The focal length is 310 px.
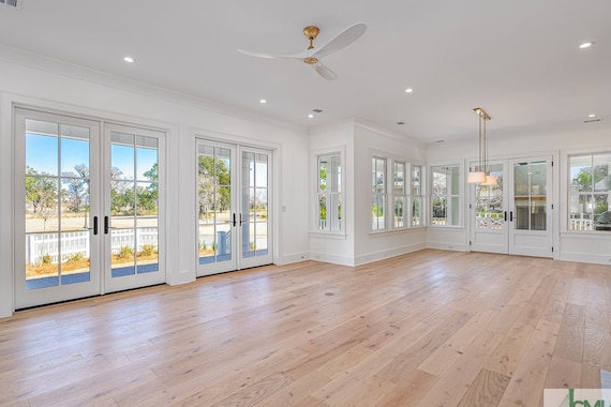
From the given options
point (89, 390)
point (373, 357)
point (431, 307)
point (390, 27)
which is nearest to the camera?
point (89, 390)

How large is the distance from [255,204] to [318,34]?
3.56 metres

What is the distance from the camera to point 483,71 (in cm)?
395

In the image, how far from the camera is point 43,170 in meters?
3.85

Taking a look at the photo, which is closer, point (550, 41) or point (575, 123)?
point (550, 41)

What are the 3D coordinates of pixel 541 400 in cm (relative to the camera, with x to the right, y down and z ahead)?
(147, 122, 190)

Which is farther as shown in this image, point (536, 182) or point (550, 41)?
point (536, 182)

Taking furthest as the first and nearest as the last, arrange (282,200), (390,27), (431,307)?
(282,200), (431,307), (390,27)

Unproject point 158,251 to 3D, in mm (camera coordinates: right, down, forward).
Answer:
(-2243, 728, 4788)

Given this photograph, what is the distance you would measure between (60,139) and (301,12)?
3.38 m

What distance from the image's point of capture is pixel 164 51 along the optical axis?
3560 mm

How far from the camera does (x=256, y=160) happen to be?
608 cm

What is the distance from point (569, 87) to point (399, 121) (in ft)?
8.85

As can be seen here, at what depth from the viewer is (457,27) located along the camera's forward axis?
299 centimetres

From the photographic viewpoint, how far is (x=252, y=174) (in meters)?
6.00

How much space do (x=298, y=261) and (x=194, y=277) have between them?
88.3 inches

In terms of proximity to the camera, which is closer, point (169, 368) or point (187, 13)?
point (169, 368)

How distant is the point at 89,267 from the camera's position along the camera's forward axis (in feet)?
13.6

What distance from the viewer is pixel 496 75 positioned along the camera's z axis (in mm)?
4073

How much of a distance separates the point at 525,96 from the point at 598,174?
125 inches

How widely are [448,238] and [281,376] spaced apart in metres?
7.29

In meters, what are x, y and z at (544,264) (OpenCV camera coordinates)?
(4.84, 1.23, 6.24)

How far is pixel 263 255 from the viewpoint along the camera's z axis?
619 centimetres
